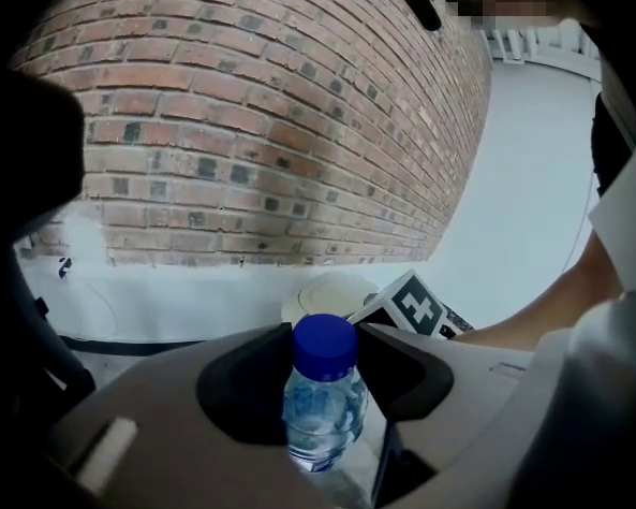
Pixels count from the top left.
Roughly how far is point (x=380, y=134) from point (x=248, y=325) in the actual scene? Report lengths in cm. 80.3 centimetres
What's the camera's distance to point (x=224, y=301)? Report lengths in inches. 18.4 inches
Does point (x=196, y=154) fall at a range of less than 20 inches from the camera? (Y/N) Y
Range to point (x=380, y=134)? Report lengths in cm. 43.9 centimetres
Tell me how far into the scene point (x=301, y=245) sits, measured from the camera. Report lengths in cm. 53.0 centimetres
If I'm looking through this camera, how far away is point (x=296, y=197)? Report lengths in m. 0.432 metres
